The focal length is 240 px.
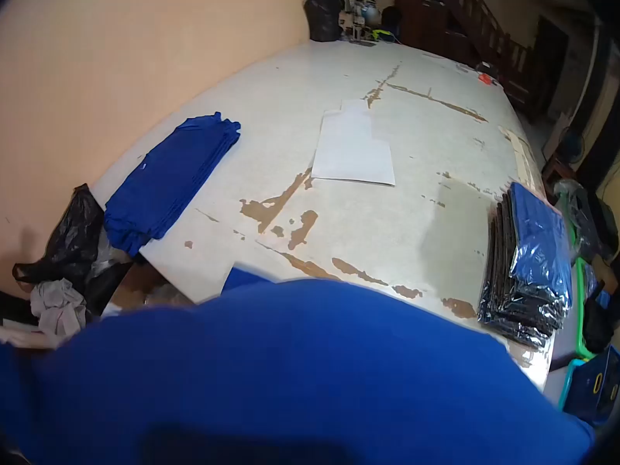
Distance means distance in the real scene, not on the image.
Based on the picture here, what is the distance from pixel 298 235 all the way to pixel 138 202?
544 mm

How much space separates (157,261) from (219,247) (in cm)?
19.9

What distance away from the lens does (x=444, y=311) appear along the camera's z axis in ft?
1.592

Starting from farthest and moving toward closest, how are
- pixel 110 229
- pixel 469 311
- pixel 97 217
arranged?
pixel 97 217, pixel 110 229, pixel 469 311

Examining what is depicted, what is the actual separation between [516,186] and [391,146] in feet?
1.568

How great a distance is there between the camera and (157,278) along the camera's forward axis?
84.6cm

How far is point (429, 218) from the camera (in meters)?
0.635

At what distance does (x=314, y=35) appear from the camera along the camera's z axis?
1744mm

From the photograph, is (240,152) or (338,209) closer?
(338,209)

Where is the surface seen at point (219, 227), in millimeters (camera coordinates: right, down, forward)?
(-253, -15, 633)

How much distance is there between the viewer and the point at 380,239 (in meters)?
0.606

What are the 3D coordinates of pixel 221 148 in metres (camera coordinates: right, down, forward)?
(-0.316, -0.304, 0.783)

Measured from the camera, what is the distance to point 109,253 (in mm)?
815

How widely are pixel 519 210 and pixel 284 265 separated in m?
0.660

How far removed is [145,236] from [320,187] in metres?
0.558

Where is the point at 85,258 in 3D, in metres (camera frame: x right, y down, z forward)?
(-1.042, 0.128, 0.741)

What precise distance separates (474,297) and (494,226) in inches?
9.53

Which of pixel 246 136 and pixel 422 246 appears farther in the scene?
pixel 246 136

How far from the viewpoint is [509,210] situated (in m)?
0.505

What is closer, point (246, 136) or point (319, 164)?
point (319, 164)

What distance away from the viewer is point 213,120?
86.3 centimetres

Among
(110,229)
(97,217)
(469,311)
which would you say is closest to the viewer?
(469,311)

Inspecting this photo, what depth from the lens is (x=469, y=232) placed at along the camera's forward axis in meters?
0.608
